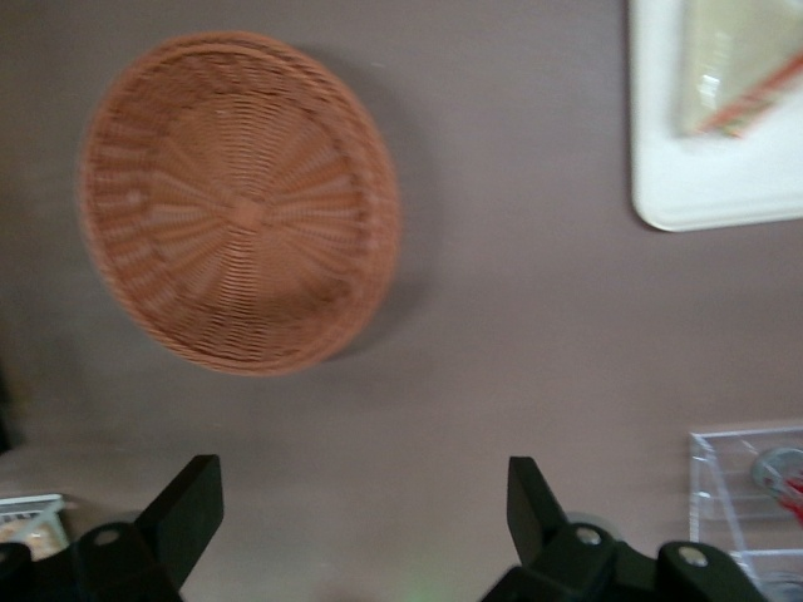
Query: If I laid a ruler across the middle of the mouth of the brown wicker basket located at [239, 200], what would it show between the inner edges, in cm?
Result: 27.4cm
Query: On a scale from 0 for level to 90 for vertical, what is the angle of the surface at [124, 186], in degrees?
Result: 51 degrees
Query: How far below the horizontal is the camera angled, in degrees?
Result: 73 degrees
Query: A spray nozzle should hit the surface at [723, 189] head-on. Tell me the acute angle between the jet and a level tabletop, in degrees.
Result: 89 degrees
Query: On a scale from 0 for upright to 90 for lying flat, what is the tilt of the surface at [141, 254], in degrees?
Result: 40 degrees
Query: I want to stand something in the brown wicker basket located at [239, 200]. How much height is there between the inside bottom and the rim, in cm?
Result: 4.5cm
